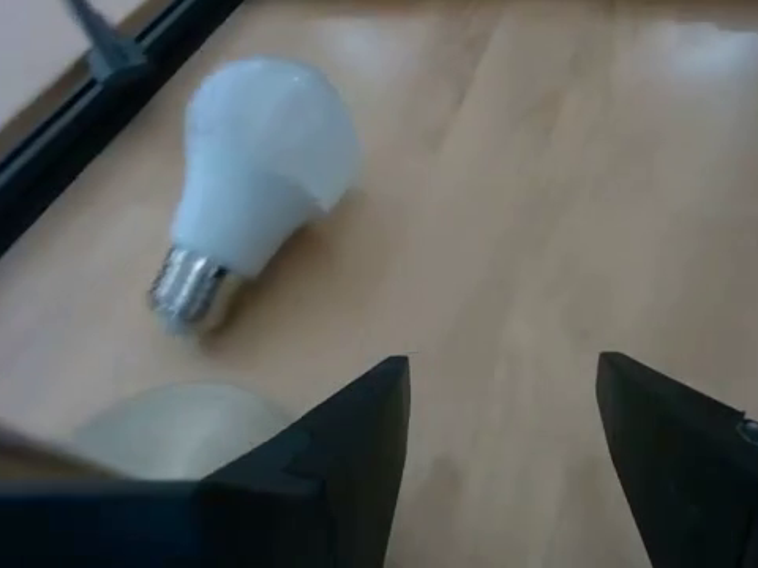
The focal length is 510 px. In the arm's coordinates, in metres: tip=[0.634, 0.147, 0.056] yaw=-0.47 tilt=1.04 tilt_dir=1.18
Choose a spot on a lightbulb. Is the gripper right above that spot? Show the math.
Lightbulb: pixel (272, 142)
Going straight down, the gripper lands at: (513, 441)
Offset right in the image: about -0.067 m
Offset up in the image: about 0.081 m
Image right, in the arm's axes = (cos(yaw), sin(yaw)) = (cos(-0.47), sin(-0.47)) = (0.892, -0.453)
Image up, in the arm's axes = (-sin(yaw), cos(yaw)) = (0.453, 0.892)
Move = offset right * image right + offset up * image up = -0.067 * (0.892, -0.453) + 0.081 * (0.453, 0.892) = (-0.023, 0.103) m
New position = tip + move = (0.634, 0.147) + (-0.023, 0.103) = (0.611, 0.250) m
Distance to move = sqrt((-0.023)^2 + 0.103^2) = 0.106 m
Lined up (within 0.02 m)? 0.106 >= 0.02, so no
